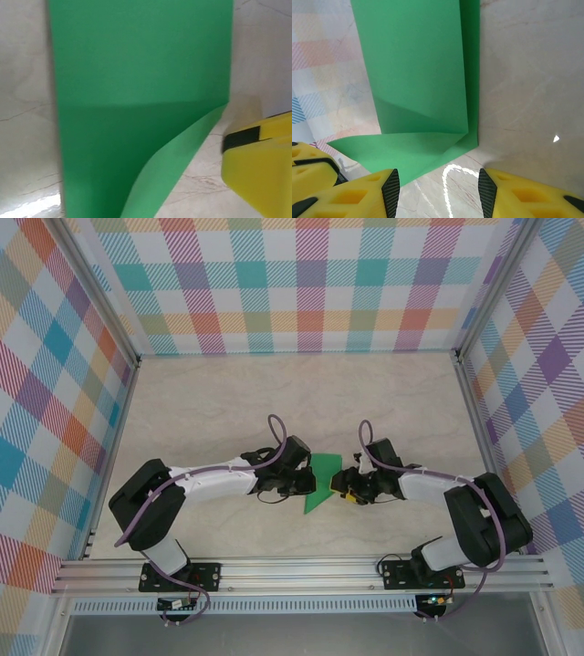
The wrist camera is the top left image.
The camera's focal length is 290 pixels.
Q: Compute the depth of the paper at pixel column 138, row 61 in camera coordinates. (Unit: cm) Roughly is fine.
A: Maybe 14 cm.
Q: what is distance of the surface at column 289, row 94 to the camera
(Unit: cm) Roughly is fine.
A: The surface at column 289, row 94 sits about 20 cm away.
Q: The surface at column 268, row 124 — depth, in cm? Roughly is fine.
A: It's about 16 cm away.
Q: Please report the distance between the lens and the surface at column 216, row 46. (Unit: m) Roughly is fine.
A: About 0.16 m from the camera.
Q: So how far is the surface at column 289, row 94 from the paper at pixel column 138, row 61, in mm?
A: Around 122 mm, point to point.
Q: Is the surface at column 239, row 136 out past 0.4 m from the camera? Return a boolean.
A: False
